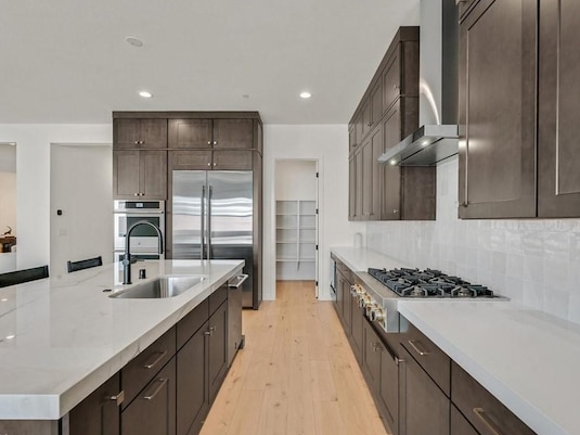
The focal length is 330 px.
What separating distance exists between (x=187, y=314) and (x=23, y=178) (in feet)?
17.4

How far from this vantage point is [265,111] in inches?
183

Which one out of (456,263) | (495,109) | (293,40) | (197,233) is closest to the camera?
(495,109)

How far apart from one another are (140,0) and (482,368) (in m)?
2.83

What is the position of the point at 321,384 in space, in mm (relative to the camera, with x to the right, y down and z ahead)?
(253, 1336, 2641)

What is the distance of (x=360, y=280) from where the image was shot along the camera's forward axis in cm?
236

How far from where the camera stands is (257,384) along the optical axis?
264 centimetres

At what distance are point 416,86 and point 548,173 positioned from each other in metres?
1.70

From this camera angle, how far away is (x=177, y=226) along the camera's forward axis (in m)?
4.78

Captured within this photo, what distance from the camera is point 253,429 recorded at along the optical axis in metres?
2.09

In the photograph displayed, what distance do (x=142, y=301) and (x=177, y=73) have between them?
2742 mm

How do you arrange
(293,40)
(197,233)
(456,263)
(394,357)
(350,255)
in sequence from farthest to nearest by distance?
(197,233), (350,255), (293,40), (456,263), (394,357)

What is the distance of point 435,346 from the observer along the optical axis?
1.25 m

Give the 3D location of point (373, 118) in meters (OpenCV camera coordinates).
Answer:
(0.86, -1.01, 3.40)

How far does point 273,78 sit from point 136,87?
5.38 ft

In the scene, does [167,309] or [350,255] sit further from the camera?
[350,255]

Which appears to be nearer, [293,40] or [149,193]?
[293,40]

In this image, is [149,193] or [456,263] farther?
[149,193]

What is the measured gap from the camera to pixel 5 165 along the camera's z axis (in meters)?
7.42

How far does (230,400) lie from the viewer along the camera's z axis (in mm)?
2412

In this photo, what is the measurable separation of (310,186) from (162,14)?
15.5ft

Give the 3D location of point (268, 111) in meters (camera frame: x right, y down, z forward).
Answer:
(-0.30, -1.48, 4.65)

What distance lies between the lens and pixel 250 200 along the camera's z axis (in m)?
4.77
